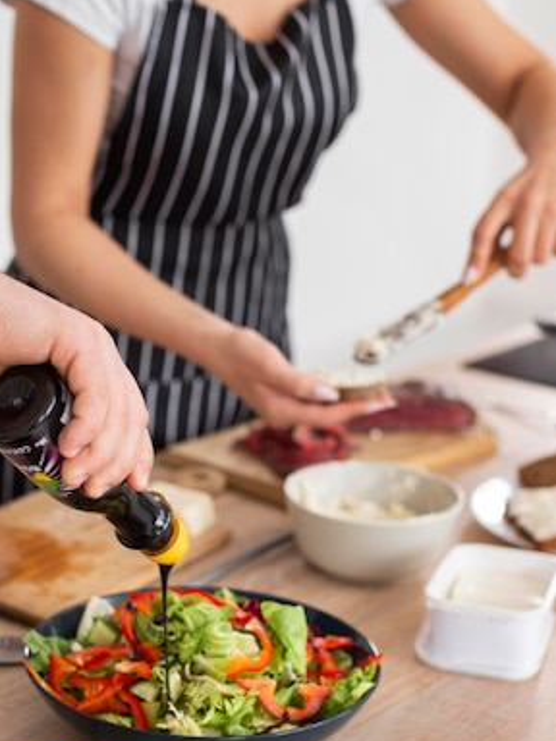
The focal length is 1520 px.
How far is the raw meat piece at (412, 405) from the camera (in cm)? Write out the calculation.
Endpoints: (354, 421), (475, 421)
Actual size ≈ 18.0 cm
Size in the image = 475 - 354 = 121 px
Distance = focal length * actual size / size in the image = 1520 * 18.0 / 121 = 226.1 cm
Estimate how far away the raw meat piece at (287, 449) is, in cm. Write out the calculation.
Endpoints: (238, 446), (350, 448)
Actual size ≈ 15.6 cm
Size in the image = sqrt((350 - 238)^2 + (448 - 446)^2) = 112 px
Distance = focal length * actual size / size in the image = 1520 * 15.6 / 112 = 211.7 cm
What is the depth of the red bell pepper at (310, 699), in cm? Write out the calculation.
Endpoints: (316, 683), (297, 721)
Actual size ≈ 3.9 cm
Size in the image = sqrt((316 - 297)^2 + (721 - 683)^2) = 42 px
Distance = focal length * actual size / size in the image = 1520 * 3.9 / 42 = 141.1 cm
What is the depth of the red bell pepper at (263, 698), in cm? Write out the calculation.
Endpoints: (240, 678), (281, 719)
Actual size ≈ 5.2 cm
Size in the image = sqrt((281 - 240)^2 + (719 - 678)^2) = 58 px
Distance = focal length * actual size / size in the image = 1520 * 5.2 / 58 = 136.3 cm
